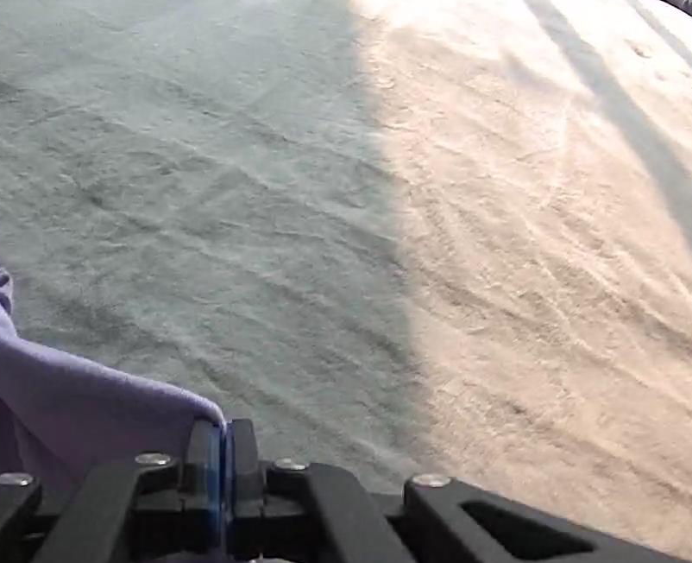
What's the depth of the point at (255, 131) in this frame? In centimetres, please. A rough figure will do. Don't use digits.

Thirty-seven centimetres

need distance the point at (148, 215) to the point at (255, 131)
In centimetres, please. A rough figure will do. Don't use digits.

Ten centimetres

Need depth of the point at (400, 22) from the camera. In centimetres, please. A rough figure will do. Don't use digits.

Fifty-seven centimetres

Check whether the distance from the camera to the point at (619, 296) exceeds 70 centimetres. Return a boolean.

False

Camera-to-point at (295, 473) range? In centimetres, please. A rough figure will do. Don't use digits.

Ten centimetres

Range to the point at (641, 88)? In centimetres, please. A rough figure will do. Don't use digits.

Sixty-seven centimetres

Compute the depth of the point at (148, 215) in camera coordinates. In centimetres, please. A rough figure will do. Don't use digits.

Thirty centimetres

